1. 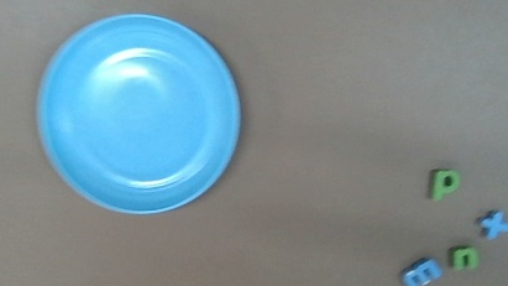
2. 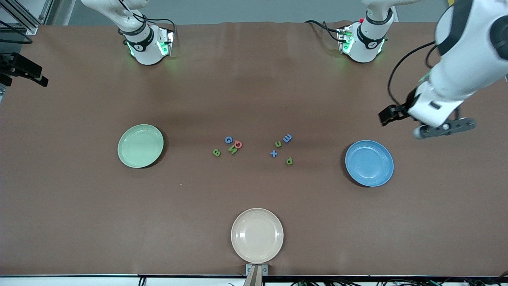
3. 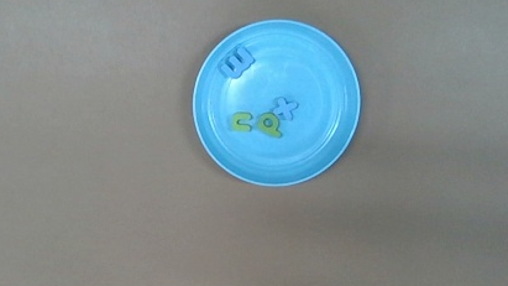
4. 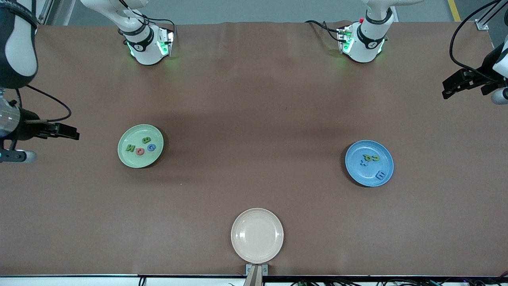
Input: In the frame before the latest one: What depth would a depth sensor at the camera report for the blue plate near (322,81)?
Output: About 0.585 metres.
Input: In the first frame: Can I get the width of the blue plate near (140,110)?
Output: Approximately 0.203 metres.
